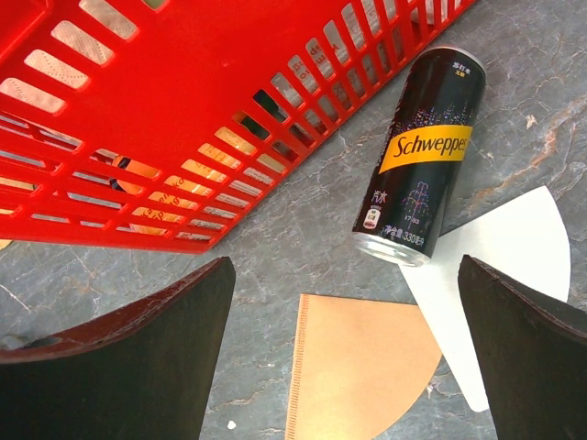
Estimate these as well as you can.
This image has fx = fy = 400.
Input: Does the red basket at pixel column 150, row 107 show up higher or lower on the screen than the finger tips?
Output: higher
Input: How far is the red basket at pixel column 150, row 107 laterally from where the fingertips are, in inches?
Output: left 3.9 inches
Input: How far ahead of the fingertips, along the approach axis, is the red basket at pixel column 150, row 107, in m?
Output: 0.091 meters
